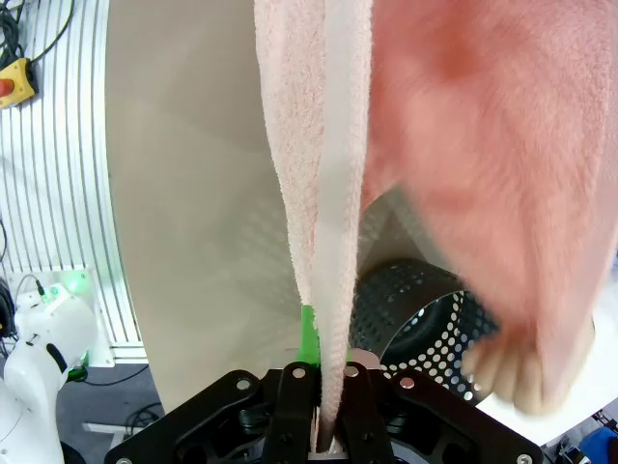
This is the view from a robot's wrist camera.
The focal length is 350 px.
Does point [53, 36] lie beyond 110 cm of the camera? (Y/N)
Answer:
N
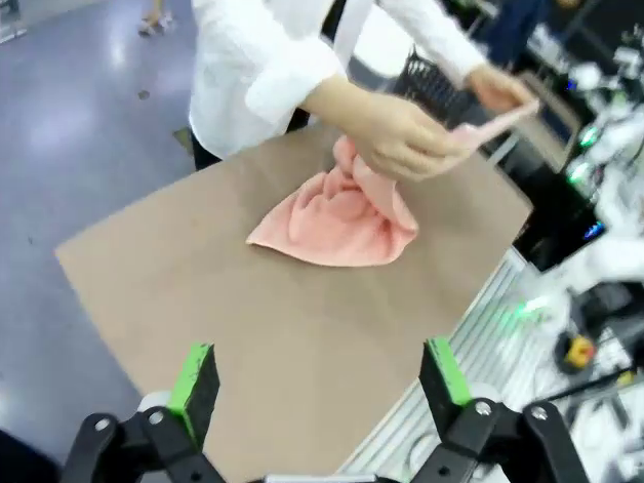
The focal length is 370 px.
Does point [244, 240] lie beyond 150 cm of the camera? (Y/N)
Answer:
N
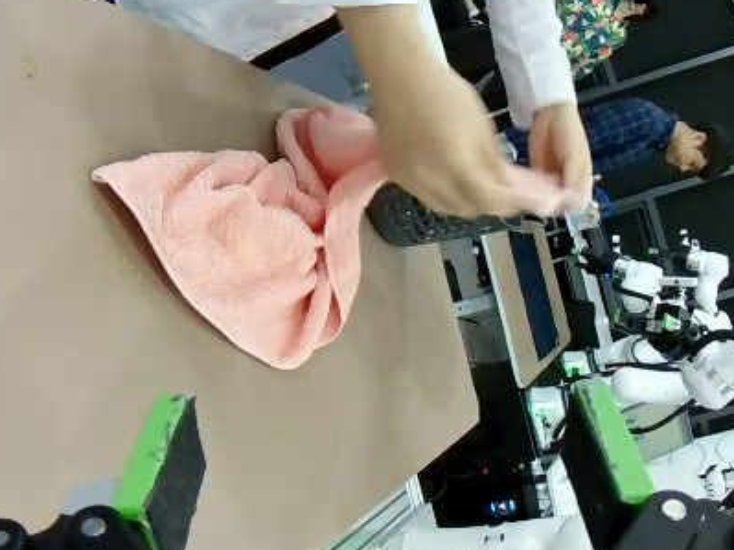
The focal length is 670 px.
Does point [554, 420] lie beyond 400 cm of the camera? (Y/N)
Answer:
N
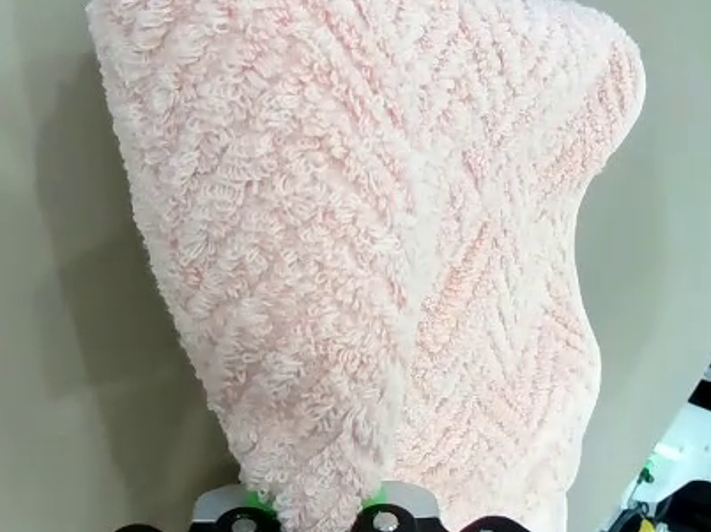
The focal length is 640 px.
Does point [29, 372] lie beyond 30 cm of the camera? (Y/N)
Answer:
N
